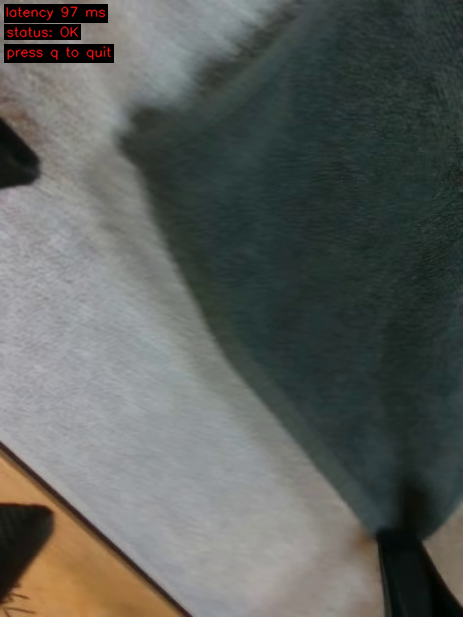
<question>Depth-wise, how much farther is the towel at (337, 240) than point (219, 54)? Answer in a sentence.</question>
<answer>The towel at (337, 240) is farther by 4.7 cm.</answer>
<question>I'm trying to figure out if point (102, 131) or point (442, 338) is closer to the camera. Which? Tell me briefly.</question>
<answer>Should be point (102, 131).</answer>
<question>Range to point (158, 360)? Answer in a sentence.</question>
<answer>Point (158, 360) sits about 27.9 cm away.</answer>
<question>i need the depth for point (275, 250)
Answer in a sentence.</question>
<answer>The depth is 25.2 cm.</answer>
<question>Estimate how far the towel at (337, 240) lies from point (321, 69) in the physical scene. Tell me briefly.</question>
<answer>~7.1 cm</answer>
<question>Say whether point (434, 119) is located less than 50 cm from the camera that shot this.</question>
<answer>Yes</answer>
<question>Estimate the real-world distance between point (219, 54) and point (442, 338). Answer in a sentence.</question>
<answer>I'd say 17.9 cm.</answer>
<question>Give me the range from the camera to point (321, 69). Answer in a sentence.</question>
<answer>The depth is 21.6 cm.</answer>
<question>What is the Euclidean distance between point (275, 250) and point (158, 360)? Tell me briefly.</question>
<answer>About 7.7 cm, straight-line.</answer>
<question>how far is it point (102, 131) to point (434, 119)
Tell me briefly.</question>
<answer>About 13.1 cm.</answer>
